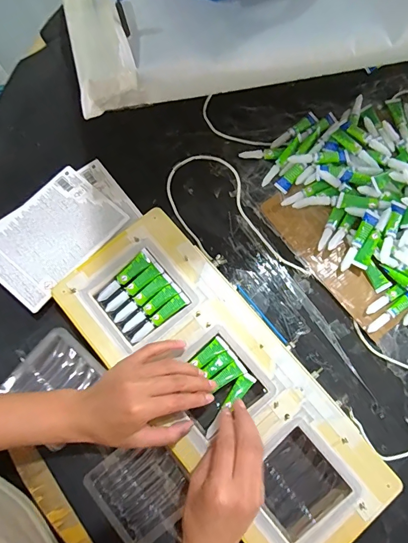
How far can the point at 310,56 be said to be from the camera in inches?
14.83

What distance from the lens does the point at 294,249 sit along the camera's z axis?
18.96 inches

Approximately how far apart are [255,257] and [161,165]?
18.4 centimetres

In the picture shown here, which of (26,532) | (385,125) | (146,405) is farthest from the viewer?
(385,125)

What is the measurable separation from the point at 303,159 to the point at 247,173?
0.249 ft

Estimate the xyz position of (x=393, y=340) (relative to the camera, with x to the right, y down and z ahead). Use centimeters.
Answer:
(23.9, 8.7, 45.3)

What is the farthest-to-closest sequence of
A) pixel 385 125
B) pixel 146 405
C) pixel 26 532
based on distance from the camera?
pixel 385 125
pixel 26 532
pixel 146 405

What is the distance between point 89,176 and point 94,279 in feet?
0.507

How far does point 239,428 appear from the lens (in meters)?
0.354

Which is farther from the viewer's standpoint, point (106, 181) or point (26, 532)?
point (106, 181)

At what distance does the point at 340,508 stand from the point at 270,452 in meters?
0.091

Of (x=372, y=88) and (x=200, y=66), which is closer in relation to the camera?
(x=200, y=66)

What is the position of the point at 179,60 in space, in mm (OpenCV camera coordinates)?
(-22, -209, 373)

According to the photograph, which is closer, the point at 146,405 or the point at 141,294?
the point at 146,405

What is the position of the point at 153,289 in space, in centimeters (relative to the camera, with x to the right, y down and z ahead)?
(-5.9, 2.2, 44.9)

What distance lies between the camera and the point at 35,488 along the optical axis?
453mm

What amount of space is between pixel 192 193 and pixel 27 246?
22.5cm

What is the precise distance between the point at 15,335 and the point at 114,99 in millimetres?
311

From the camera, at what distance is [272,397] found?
0.415m

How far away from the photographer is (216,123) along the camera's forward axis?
20.70 inches

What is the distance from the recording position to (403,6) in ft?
1.188

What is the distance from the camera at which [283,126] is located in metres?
0.521

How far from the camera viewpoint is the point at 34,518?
0.427m
